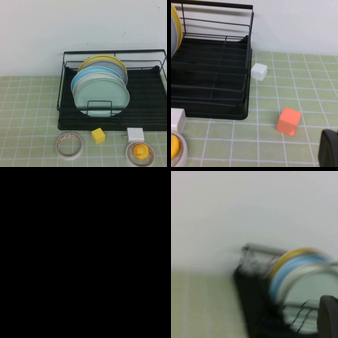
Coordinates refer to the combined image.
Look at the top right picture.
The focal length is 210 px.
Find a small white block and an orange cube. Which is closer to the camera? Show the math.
Small white block: pixel (259, 71), depth ≈ 54.9 cm
Orange cube: pixel (288, 121), depth ≈ 41.6 cm
Compare the depths: 41.6 < 54.9
Closer: orange cube
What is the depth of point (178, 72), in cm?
53.2
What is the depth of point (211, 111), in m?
0.443
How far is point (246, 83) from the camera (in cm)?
45.1
